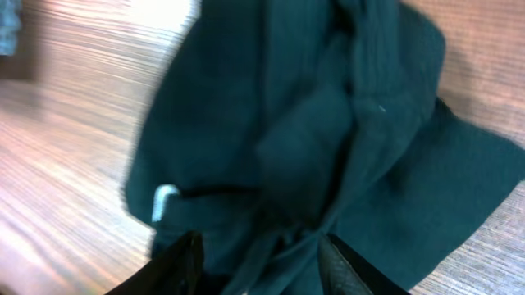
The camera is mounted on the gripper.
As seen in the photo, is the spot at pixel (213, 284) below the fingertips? Yes.
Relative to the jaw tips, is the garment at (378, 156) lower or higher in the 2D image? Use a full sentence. In the 2D image, the garment at (378, 156) appears higher than the jaw tips.
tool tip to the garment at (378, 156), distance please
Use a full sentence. The garment at (378, 156) lies roughly 2.9 inches from the fingertips.
